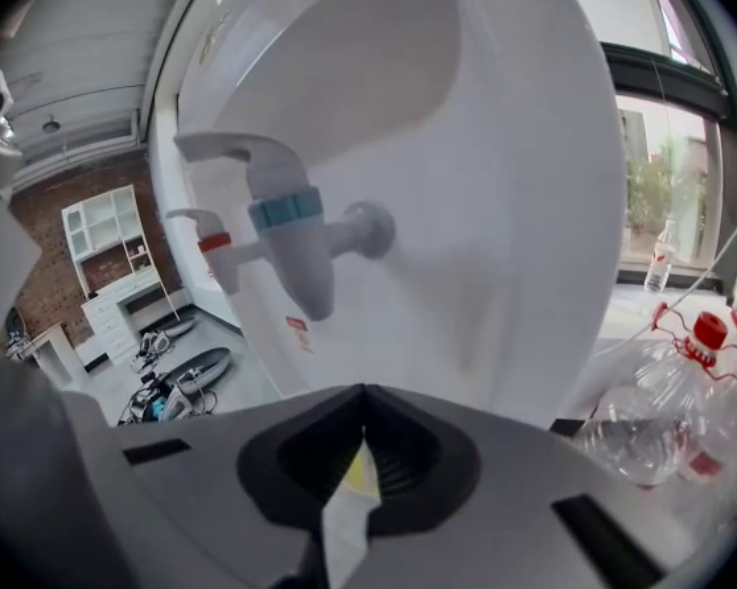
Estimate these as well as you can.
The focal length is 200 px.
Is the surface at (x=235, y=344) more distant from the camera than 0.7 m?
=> yes
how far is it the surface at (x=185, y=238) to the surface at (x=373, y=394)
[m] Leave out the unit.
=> 2.474
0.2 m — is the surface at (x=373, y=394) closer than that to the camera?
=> yes
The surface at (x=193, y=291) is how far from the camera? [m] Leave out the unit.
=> 1.942
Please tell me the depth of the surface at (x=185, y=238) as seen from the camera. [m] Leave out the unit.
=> 1.579
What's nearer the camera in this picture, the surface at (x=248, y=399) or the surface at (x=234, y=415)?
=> surface at (x=234, y=415)
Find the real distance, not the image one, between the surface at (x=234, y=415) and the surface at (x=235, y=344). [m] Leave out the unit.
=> 1.547
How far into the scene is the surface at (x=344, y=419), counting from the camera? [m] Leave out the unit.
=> 0.088
